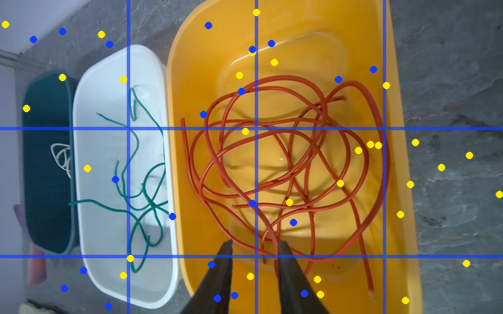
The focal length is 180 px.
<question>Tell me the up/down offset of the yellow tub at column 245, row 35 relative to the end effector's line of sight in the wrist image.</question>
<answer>10.4 centimeters up.</answer>
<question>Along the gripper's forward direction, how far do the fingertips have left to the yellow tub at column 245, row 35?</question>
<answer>~13.5 centimeters.</answer>
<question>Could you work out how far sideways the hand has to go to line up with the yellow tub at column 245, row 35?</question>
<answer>0.6 centimeters left.</answer>
